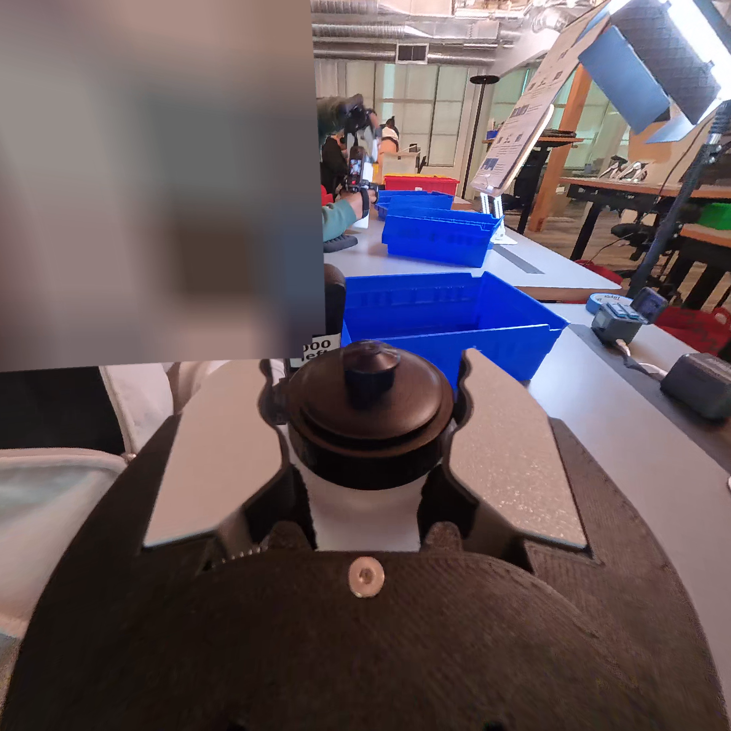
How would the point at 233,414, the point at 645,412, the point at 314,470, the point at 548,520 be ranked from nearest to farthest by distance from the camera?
the point at 548,520
the point at 233,414
the point at 314,470
the point at 645,412

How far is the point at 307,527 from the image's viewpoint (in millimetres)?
272

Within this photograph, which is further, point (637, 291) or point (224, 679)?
point (637, 291)

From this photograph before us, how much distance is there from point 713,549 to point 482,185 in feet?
3.525

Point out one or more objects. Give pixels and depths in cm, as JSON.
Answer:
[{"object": "blue bin", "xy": [447, 316], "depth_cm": 59.0}, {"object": "small charger case", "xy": [617, 320], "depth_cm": 54.0}, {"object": "lid", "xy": [367, 427], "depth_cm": 10.2}, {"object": "black box", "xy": [700, 387], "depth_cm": 40.7}]

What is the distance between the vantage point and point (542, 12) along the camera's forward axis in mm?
4395

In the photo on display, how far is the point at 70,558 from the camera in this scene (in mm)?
55

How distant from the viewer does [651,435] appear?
1.251ft

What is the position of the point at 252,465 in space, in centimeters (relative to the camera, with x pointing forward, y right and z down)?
(7.3, -2.7, 2.4)

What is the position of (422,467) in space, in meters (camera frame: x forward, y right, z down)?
(0.106, 0.020, 0.035)

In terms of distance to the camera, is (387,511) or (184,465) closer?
(184,465)

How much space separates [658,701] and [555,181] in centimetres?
581.8

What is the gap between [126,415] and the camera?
0.722ft

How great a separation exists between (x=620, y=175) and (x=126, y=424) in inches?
135.11

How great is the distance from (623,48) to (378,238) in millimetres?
694

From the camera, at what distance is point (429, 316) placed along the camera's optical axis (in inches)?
22.96

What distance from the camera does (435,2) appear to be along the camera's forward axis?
4.684 m

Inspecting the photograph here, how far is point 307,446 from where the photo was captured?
0.351ft
